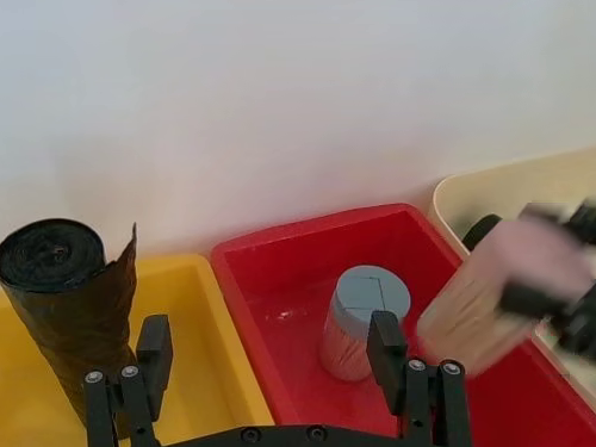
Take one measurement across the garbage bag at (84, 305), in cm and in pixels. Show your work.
Physical size ≈ 5.7 cm
Edge pixels: (32, 337), (136, 275)
Apparent size = √((136 - 32)² + (337 - 275)²) = 121 px
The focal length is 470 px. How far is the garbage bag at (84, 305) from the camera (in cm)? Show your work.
Depth = focal length × physical size / apparent size = 470 × 5.7 / 121 = 22.1 cm
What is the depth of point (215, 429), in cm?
33.8
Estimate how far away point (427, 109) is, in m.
0.360
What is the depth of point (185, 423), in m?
0.340
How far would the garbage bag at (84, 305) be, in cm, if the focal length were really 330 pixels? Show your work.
Depth = focal length × physical size / apparent size = 330 × 5.7 / 121 = 15.5 cm
